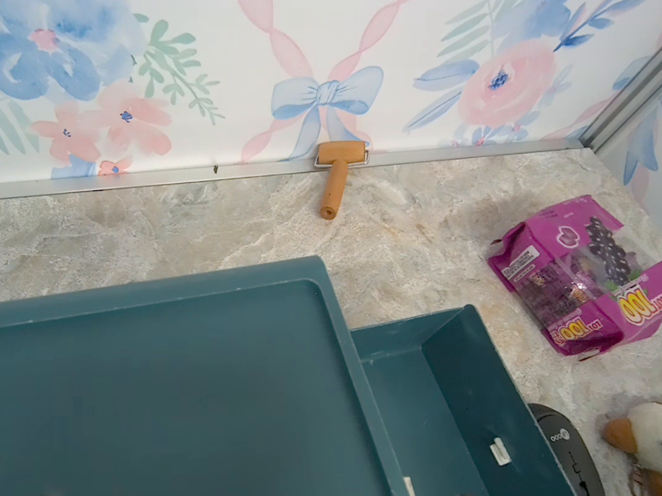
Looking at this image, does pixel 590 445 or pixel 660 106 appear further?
pixel 660 106

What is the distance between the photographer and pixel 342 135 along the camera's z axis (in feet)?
1.897

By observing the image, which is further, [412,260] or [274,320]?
[412,260]

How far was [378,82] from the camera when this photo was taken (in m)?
0.539

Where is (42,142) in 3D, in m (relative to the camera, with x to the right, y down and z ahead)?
(-0.315, -0.109, 0.405)

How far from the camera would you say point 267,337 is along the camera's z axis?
0.510 feet

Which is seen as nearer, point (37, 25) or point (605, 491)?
point (37, 25)

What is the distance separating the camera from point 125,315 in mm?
142

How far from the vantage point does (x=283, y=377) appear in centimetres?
14.9

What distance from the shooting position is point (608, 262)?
49.3 cm

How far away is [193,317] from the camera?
0.151m

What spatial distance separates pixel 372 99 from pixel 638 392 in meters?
0.427

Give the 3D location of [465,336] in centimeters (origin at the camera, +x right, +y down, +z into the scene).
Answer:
(10.1, 6.7, 34.0)

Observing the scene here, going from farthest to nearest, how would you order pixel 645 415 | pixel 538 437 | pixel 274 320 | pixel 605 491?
pixel 645 415
pixel 605 491
pixel 538 437
pixel 274 320

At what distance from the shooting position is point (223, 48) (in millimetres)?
425

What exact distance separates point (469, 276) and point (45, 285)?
46.4cm

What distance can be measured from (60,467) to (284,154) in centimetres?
48.5

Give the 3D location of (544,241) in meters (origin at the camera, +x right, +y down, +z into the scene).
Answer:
(0.220, -0.004, 0.484)

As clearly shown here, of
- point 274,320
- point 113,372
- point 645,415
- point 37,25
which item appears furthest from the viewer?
point 645,415

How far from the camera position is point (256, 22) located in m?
0.420

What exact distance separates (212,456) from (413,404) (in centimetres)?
25.2

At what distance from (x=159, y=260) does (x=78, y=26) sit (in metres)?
0.214

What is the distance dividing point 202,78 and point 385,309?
30.7 cm
